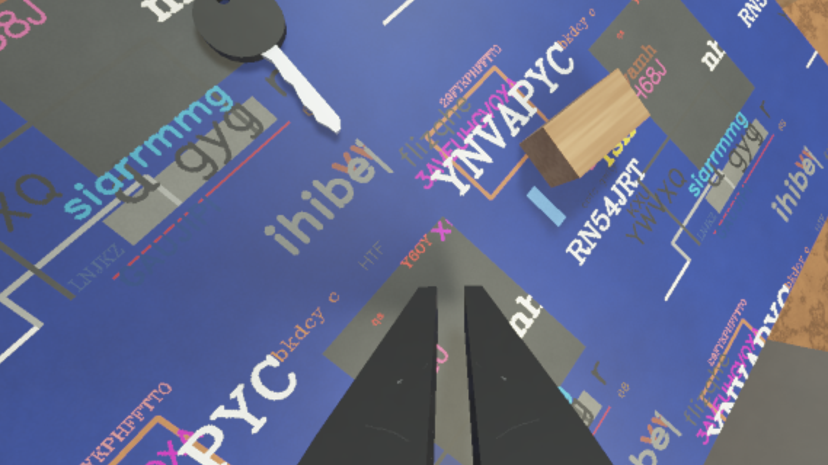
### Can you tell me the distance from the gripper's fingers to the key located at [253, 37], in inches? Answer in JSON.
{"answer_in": 4.1}

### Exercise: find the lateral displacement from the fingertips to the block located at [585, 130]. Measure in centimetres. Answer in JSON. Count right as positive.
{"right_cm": 4.8}

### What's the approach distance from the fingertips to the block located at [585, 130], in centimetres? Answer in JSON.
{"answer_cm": 3.0}

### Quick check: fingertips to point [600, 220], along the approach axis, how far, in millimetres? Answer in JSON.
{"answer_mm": 37}

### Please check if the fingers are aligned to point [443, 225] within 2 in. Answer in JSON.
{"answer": true}

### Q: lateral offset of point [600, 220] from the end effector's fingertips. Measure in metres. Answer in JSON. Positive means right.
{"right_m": 0.061}

